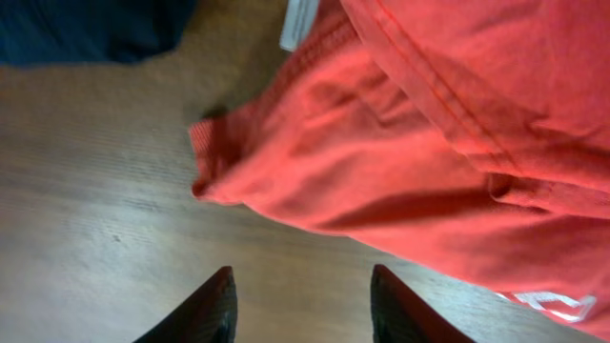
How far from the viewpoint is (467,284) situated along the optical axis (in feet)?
0.596

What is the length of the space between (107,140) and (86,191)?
0.127ft

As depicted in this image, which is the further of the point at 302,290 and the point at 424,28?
the point at 302,290

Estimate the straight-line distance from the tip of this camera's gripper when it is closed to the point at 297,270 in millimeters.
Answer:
98

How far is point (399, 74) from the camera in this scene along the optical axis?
0.424 ft

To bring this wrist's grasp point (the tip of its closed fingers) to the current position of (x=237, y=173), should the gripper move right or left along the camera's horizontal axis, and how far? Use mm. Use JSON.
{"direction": "left", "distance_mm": 32}

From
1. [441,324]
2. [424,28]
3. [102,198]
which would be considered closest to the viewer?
[441,324]

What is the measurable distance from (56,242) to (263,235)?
139 millimetres

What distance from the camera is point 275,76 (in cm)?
14.4

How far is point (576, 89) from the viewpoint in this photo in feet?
0.429

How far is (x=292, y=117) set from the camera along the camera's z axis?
0.142 m

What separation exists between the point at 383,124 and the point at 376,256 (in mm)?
82

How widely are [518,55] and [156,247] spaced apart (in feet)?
0.710

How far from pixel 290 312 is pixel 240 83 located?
14.7 centimetres

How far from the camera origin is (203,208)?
0.178 meters

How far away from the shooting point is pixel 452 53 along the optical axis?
13.0cm

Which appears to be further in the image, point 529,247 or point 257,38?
point 529,247

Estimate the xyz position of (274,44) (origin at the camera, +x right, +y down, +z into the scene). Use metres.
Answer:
(-0.014, -0.058, 0.140)

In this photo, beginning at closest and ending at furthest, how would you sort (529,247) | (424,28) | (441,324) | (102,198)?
(441,324) → (424,28) → (529,247) → (102,198)

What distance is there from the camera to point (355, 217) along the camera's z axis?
15.9 cm

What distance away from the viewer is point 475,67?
5.22 inches

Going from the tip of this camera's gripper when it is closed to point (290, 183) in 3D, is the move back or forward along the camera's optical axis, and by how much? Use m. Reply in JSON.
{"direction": "forward", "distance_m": 0.059}

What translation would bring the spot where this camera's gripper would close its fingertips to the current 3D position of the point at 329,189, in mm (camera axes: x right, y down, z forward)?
(12, -25, 59)

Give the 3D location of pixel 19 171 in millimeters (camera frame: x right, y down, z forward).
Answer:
(-169, -1, 180)

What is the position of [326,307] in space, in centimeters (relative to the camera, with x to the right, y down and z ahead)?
(1.3, 8.7, 19.9)

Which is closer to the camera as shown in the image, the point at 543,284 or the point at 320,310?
the point at 543,284

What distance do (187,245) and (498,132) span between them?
18.0 centimetres
